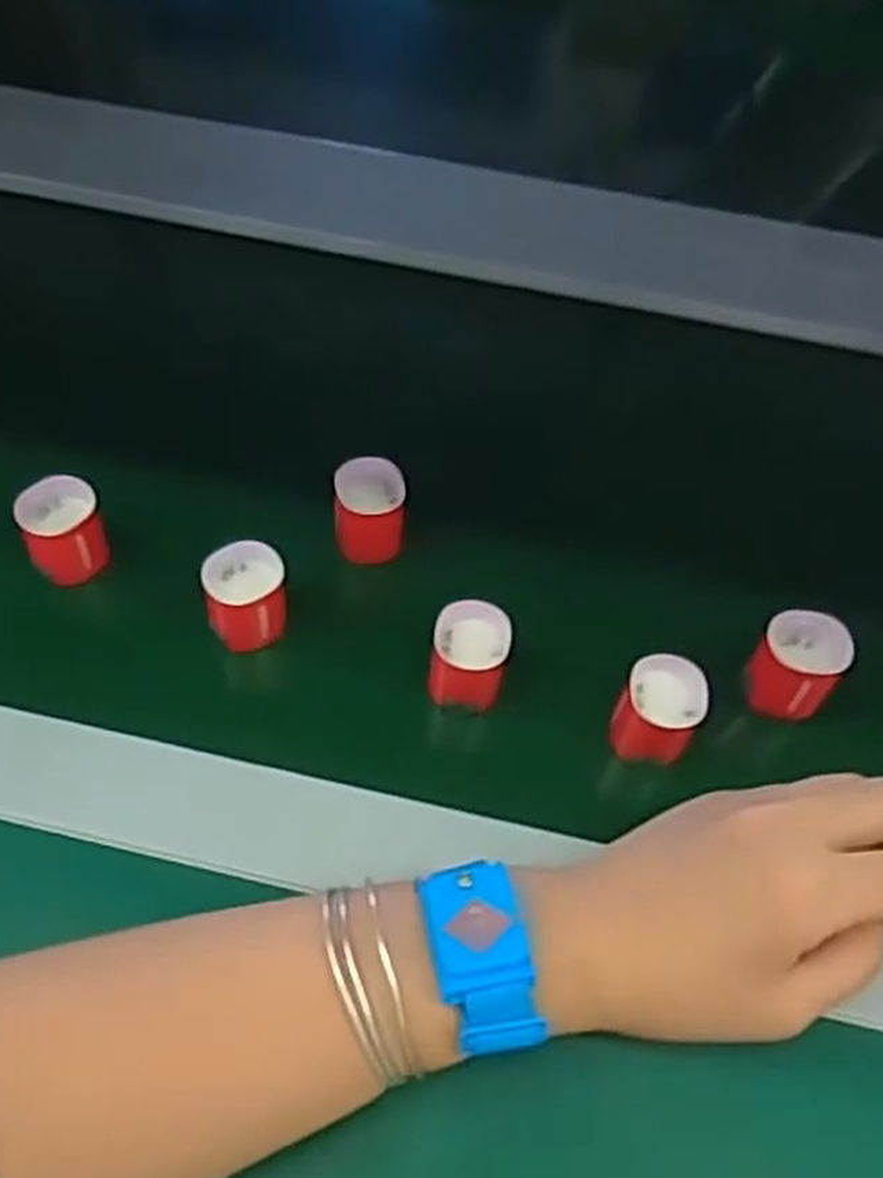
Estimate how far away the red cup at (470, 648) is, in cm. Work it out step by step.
Edges: (470, 599), (471, 710)
Actual span ≈ 4.3 cm
Span in pixels = √((471 - 470)² + (710 - 599)²) = 111 px
Focal length ≈ 1040 px
Distance from the camera = focal length × actual span / span in pixels = 1040 × 4.3 / 111 = 40.3 cm
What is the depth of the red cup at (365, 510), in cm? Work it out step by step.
Edges: (370, 456), (370, 565)
Actual span ≈ 4.6 cm
Span in pixels = 565 - 456 = 109 px
Distance from the camera = focal length × actual span / span in pixels = 1040 × 4.6 / 109 = 43.9 cm
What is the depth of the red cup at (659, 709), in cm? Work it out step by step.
Edges: (659, 653), (659, 764)
Actual span ≈ 4.2 cm
Span in pixels = 764 - 653 = 111 px
Distance from the camera = focal length × actual span / span in pixels = 1040 × 4.2 / 111 = 39.4 cm
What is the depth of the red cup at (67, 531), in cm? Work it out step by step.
Edges: (43, 478), (86, 583)
Actual span ≈ 4.7 cm
Span in pixels = √((86 - 43)² + (583 - 478)²) = 113 px
Distance from the camera = focal length × actual span / span in pixels = 1040 × 4.7 / 113 = 43.3 cm
